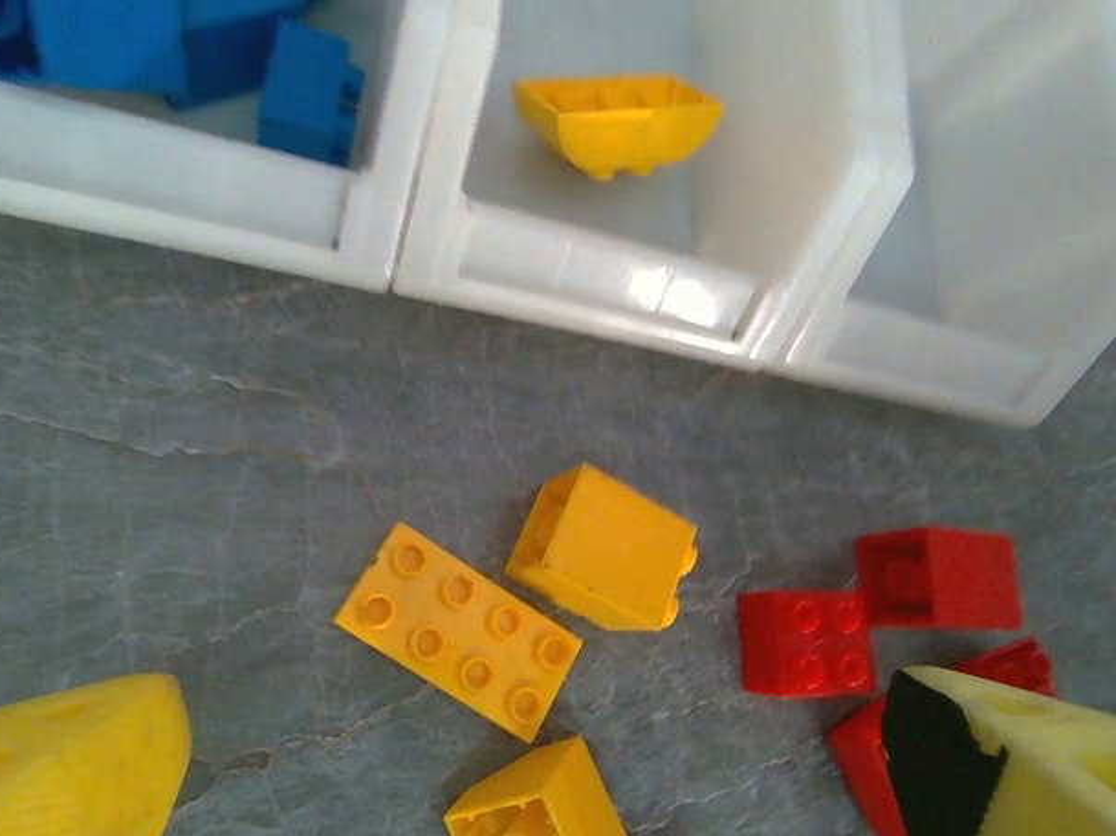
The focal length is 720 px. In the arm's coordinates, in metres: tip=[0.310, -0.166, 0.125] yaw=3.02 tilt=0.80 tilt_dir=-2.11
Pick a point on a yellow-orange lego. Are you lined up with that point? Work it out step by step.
Yellow-orange lego: at (422, 605)
Where the gripper would land if lowered vertically: (374, 674)
Gap right in the image ≈ 0.011 m
Gap up in the image ≈ 0.018 m
Image right, in the arm's axes = (cos(yaw), sin(yaw)) = (cos(3.02), sin(3.02)) = (-0.993, 0.121)
Image up, in the arm's axes = (-sin(yaw), cos(yaw)) = (-0.121, -0.993)
Move = gap right · image right + gap up · image up = 0.011 · (-0.993, 0.121) + 0.018 · (-0.121, -0.993) = (-0.013, -0.017) m
New position = tip + move = (0.310, -0.166) + (-0.013, -0.017) = (0.297, -0.183) m
Distance to move = √((-0.013)² + (-0.017)²) = 0.021 m
Lined up (within 0.02 m)? 0.021 ≥ 0.02, so no
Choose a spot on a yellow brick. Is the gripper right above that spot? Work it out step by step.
Yellow brick: at (536, 820)
Where the gripper would land if lowered vertically: (374, 674)
Gap right in the image ≈ 0.039 m
Gap up in the image ≈ -0.036 m
Image right, in the arm's axes = (cos(yaw), sin(yaw)) = (cos(3.02), sin(3.02)) = (-0.993, 0.121)
Image up, in the arm's axes = (-sin(yaw), cos(yaw)) = (-0.121, -0.993)
Move = gap right · image right + gap up · image up = 0.039 · (-0.993, 0.121) + (-0.036) · (-0.121, -0.993) = (-0.034, 0.040) m
New position = tip + move = (0.310, -0.166) + (-0.034, 0.040) = (0.276, -0.126) m
Distance to move = √((-0.034)² + 0.040²) = 0.052 m
Lined up (within 0.02 m)? 0.052 ≥ 0.02, so no
